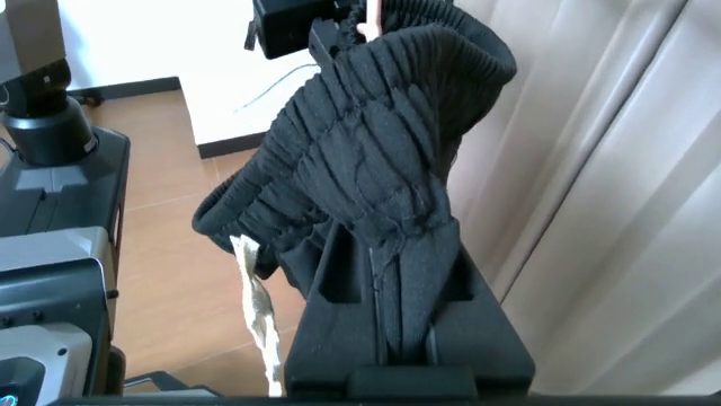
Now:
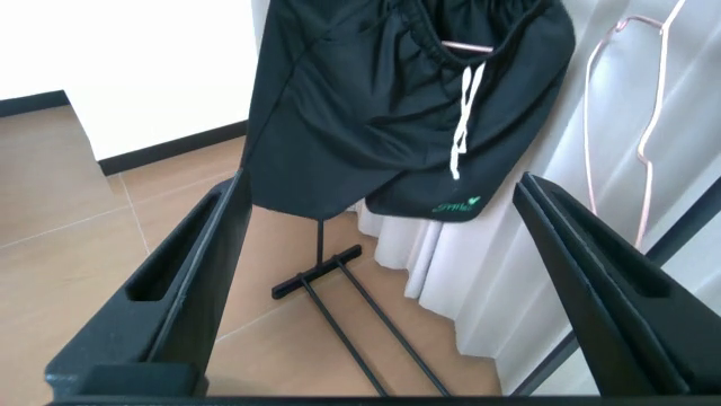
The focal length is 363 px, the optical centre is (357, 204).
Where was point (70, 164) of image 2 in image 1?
[175, 144]
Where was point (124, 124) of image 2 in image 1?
[225, 115]
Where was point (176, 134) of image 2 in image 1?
[268, 128]
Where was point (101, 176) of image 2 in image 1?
[198, 159]
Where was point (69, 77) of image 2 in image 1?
[187, 69]
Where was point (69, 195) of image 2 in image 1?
[171, 173]
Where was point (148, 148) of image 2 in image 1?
[242, 138]
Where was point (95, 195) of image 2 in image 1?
[192, 176]
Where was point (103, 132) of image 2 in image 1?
[206, 120]
